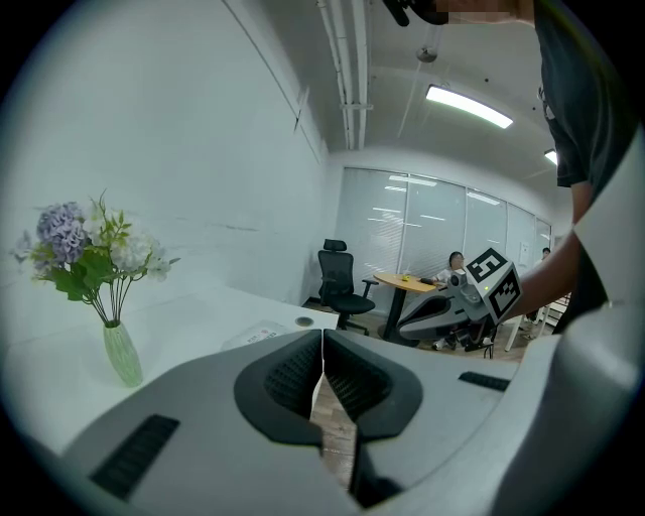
Looking at the spot at (x=364, y=194) and the pack at (x=260, y=333), the camera sits closer to the pack at (x=260, y=333).
In the real scene, the spot at (x=396, y=205) and the spot at (x=364, y=194) are separated by sixty-one centimetres, point to point.
In this image, the depth of the spot at (x=267, y=177) is roughly one hundred centimetres.
The spot at (x=377, y=207) lies at a distance from the pack at (x=260, y=333) of about two hundred seventy centimetres.
